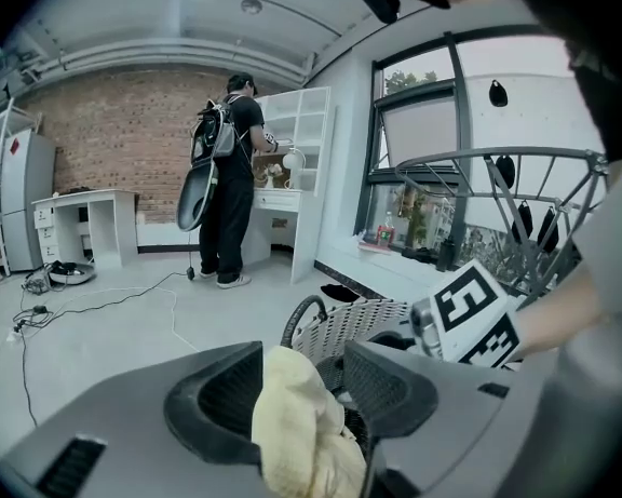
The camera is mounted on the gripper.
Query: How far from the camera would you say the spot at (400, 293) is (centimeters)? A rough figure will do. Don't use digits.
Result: one hundred four centimetres
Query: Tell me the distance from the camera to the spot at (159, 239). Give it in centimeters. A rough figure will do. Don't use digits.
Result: one hundred sixty-one centimetres
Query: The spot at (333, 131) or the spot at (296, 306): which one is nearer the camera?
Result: the spot at (296, 306)
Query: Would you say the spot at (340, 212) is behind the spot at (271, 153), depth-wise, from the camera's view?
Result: no
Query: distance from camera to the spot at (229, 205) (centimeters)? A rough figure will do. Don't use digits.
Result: one hundred five centimetres
